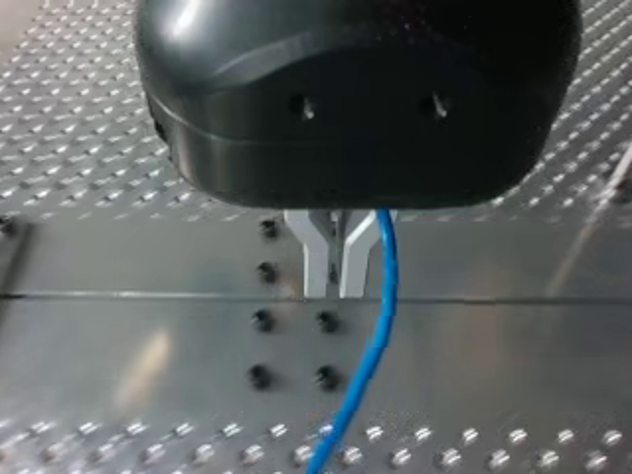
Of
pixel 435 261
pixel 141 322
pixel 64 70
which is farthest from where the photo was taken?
pixel 64 70

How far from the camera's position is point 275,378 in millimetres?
266

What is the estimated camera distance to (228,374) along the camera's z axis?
0.266 metres

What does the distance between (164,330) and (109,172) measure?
0.399 ft

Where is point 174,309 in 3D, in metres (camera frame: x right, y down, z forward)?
(-0.069, 0.035, 0.289)

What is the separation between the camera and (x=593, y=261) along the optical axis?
321mm

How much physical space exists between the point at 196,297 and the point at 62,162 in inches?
5.35

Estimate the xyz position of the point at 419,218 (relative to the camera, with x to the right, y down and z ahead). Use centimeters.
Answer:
(5.8, -1.0, 33.7)

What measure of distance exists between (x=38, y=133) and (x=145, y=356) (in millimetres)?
187

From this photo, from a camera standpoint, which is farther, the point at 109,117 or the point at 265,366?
the point at 109,117

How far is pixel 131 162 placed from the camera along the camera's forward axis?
36.1 centimetres

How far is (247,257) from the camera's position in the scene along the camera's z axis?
31.3 cm

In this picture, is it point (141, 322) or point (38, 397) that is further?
point (141, 322)

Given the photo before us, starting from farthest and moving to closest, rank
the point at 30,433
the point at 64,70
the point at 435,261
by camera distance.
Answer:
1. the point at 64,70
2. the point at 435,261
3. the point at 30,433

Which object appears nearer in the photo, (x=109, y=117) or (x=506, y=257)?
(x=506, y=257)

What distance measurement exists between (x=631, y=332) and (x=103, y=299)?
0.835 feet

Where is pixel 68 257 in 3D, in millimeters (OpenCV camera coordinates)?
(-129, 11, 308)

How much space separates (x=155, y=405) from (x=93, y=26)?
1.093 feet

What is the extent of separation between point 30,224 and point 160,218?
0.230ft

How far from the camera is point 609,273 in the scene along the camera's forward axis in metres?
0.316

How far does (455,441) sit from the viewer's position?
250 millimetres

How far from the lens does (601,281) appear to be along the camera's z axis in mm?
312

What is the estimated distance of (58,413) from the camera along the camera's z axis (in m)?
0.250
